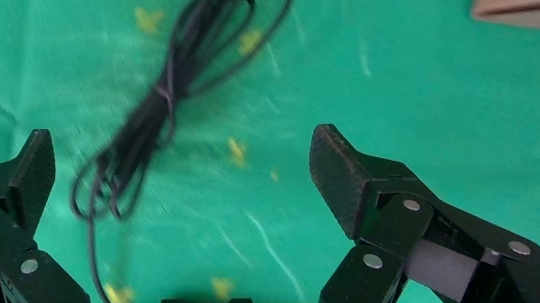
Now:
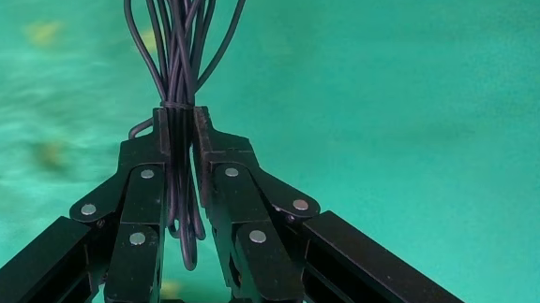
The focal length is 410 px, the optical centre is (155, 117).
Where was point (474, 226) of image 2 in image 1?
hidden
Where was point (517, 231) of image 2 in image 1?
hidden
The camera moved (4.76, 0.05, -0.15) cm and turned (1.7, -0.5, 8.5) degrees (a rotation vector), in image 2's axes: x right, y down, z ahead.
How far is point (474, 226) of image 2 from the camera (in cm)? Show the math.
In image 1: hidden, so can't triangulate
Depth ~ 26.7 cm
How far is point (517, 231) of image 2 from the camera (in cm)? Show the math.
In image 1: hidden, so can't triangulate
Depth ~ 27.7 cm
